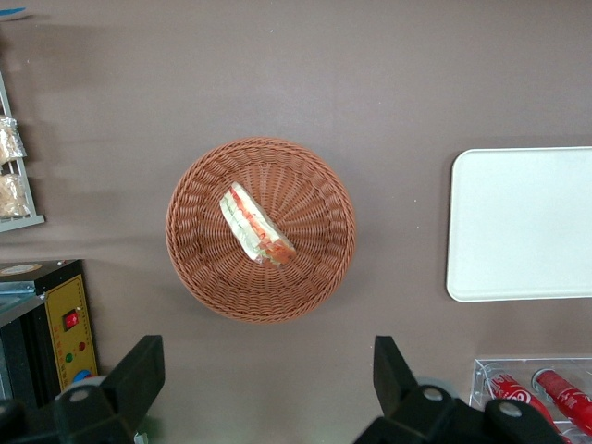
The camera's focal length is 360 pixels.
Grasp planning: width of the round reddish-brown wicker basket (centimeters)? -> 29.0 centimeters
will need to grip the sandwich, how wide is it
(in centimeters) -> 5.3 centimeters
Of the sandwich and the round reddish-brown wicker basket, which lies nearer to the camera? -> the sandwich
Please tell me the depth of the yellow panel as seen from the camera. (in centimeters) -> 54.8 centimeters
